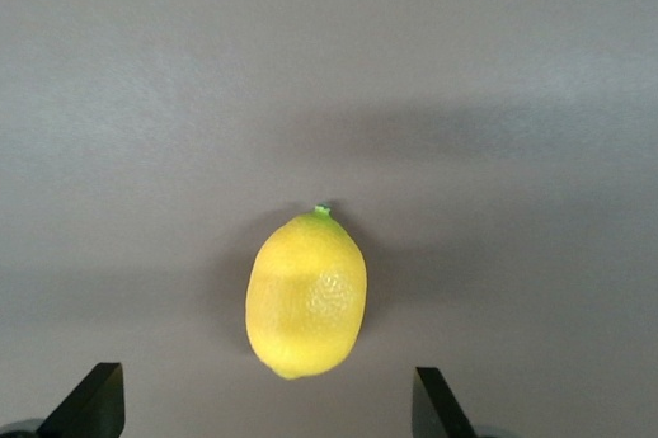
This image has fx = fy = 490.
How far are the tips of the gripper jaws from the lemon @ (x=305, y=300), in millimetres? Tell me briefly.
About 80 millimetres from the lemon @ (x=305, y=300).

